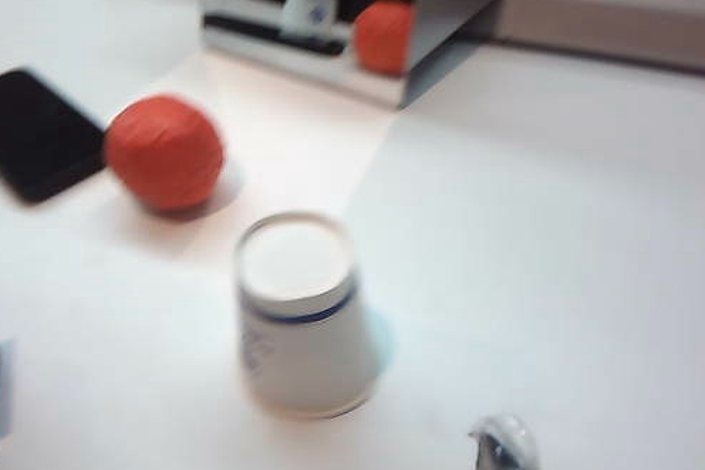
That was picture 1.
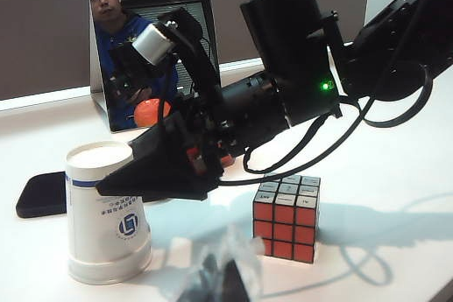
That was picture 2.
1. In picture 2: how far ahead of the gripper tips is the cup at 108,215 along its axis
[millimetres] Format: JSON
{"answer_mm": 175}
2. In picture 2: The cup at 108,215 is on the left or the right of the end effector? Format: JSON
{"answer": "left"}
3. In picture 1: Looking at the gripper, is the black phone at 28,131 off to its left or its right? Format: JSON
{"answer": "left"}
